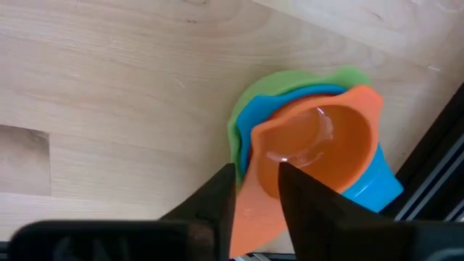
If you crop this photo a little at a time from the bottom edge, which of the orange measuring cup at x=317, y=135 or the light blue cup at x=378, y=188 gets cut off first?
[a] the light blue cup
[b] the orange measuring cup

a

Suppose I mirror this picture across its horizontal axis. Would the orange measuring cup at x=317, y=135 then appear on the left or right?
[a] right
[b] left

a

